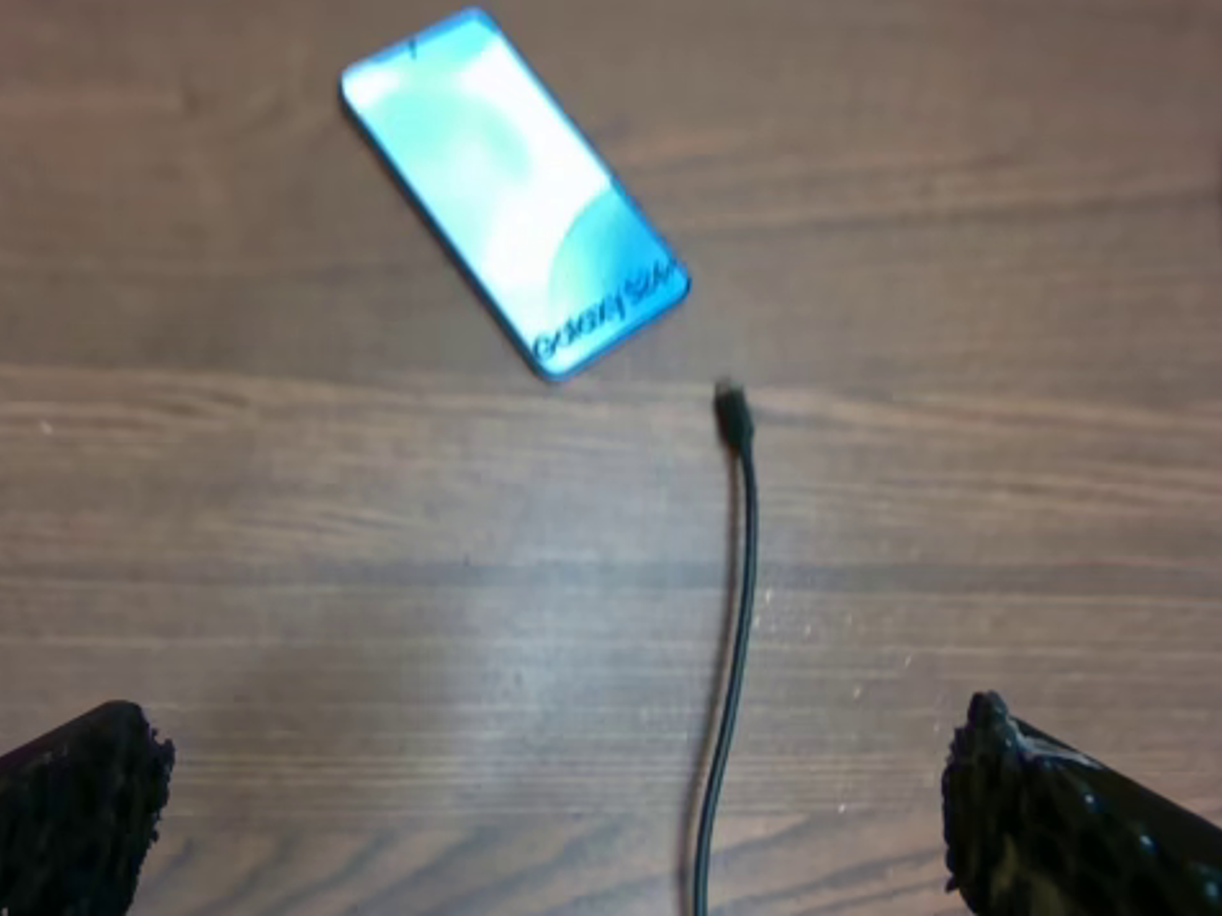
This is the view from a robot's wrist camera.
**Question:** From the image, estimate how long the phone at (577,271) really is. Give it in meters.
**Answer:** 0.158 m

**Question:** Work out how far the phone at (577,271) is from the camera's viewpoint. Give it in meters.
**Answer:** 0.336 m

